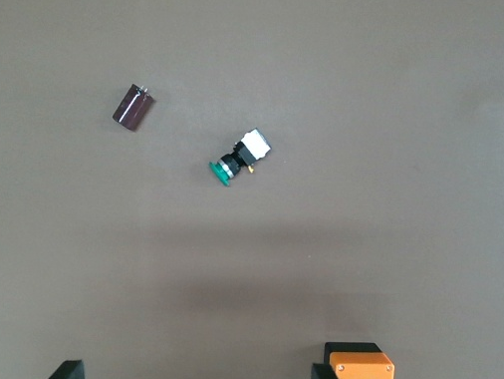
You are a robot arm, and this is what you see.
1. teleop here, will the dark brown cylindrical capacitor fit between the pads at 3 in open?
yes
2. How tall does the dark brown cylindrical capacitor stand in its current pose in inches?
1.0 in
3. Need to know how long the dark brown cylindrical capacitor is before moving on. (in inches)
2.1 in
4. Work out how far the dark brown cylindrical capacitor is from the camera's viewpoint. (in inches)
19.2 in
